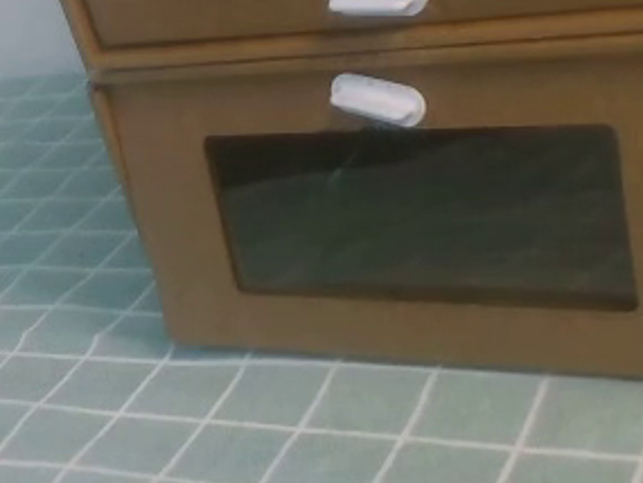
From where the picture was taken, pixel 77,355 is about six hundred seventy-eight millimetres away.
Going straight from pixel 533,109 to pixel 77,355 covers two hundred ninety-one millimetres.
Pixel 612,123 has a depth from the camera of four hundred eighty-one millimetres.
Pixel 461,30 sits four hundred eighty-eight millimetres from the camera.
